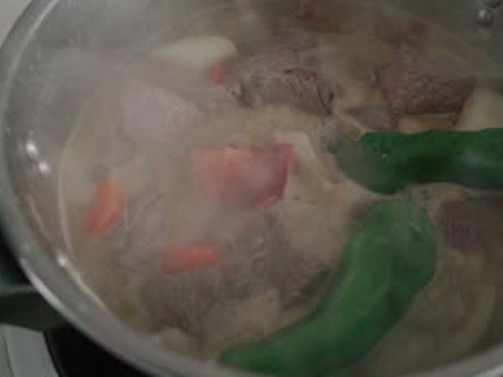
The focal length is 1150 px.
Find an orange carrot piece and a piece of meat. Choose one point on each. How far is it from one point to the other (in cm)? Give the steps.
Orange carrot piece: pixel (189, 258), depth ≈ 51.3 cm
Piece of meat: pixel (233, 277), depth ≈ 50.4 cm
Gap across the image ≈ 2.2 cm
Depth gap = 51.3 - 50.4 = 0.9 cm
Total distance = √(gap across the image² + depth gap²) = √(2.2² + 0.9²) = 2.4 cm
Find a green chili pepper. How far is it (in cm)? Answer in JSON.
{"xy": [448, 158], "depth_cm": 53.2}
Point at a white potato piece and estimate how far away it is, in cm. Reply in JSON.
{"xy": [197, 53], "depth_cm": 59.1}
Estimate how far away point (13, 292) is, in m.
0.429
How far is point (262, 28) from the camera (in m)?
0.618
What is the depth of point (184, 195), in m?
0.531
